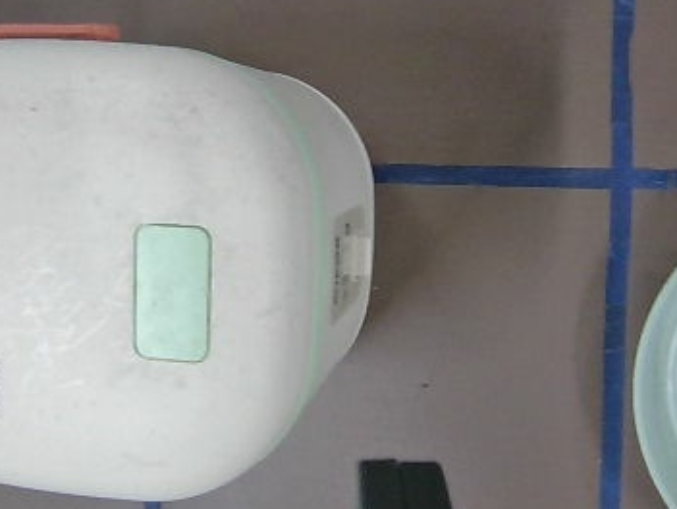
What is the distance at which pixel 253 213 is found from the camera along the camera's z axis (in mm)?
292

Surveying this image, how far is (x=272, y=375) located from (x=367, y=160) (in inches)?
6.24

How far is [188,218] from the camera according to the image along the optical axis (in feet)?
0.958

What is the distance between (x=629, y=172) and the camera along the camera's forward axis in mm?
433

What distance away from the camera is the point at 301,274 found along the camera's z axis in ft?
0.998

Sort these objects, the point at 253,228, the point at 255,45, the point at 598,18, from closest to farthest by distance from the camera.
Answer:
the point at 253,228 → the point at 598,18 → the point at 255,45

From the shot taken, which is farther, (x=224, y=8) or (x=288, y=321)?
(x=224, y=8)

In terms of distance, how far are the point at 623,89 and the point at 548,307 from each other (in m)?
0.114

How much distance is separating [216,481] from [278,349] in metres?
0.056

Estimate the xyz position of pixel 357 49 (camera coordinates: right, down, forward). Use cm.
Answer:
(1.0, -10.6, 45.4)

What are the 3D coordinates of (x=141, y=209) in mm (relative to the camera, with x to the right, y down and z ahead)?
(-65, -15, 294)

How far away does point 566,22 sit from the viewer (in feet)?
1.405

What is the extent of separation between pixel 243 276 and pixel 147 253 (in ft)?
0.108

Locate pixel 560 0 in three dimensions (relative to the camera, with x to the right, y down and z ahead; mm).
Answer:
(108, -124, 427)

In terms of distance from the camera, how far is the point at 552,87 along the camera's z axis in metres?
0.435

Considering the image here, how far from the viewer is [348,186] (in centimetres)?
37.3

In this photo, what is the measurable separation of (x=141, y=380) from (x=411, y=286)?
195 millimetres

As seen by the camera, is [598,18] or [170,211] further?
[598,18]

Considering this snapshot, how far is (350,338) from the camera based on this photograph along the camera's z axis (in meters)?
0.414

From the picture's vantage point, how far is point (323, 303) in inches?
12.85

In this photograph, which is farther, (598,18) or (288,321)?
(598,18)

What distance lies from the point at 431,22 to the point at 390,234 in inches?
4.36

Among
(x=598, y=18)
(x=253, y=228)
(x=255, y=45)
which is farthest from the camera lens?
(x=255, y=45)
